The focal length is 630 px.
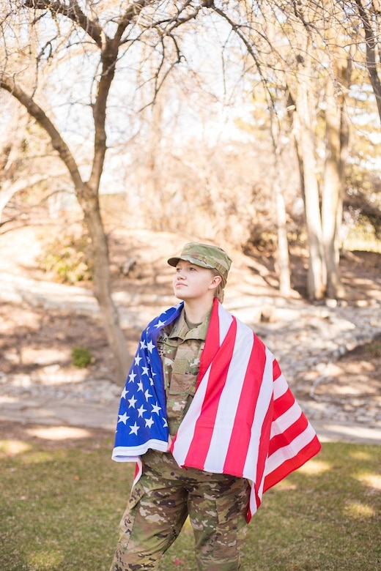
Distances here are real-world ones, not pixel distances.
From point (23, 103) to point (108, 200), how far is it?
15.4 m

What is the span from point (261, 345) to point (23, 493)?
11.9 ft

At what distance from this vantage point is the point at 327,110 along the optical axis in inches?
536

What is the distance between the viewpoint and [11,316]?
624 inches

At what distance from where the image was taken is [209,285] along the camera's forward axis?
299 centimetres

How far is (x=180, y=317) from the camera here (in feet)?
10.1

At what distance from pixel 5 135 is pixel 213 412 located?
999 cm

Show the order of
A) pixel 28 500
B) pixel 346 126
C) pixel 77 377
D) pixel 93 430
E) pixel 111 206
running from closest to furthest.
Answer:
pixel 28 500 → pixel 93 430 → pixel 77 377 → pixel 346 126 → pixel 111 206

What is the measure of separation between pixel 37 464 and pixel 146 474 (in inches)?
164

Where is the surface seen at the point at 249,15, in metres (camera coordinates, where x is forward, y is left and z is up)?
(4.55, -0.42, 1.94)

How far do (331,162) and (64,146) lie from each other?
880 centimetres

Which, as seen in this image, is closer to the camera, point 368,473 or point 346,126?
point 368,473

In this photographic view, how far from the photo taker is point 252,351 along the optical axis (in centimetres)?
288

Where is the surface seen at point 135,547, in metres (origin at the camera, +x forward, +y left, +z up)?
(2.78, 0.24, -1.15)

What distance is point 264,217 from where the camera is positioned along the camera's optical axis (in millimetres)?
22422

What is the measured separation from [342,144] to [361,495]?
40.8 feet

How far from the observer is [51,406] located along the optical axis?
33.1 feet

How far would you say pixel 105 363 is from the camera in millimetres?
13055

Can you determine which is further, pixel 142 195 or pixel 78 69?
pixel 142 195

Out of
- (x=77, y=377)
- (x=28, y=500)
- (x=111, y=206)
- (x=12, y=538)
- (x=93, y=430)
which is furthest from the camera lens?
(x=111, y=206)

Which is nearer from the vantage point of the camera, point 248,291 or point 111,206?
point 248,291

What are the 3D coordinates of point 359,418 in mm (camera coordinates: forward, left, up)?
(9008, -2400, -1890)

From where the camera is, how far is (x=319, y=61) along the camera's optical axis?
14.1 feet
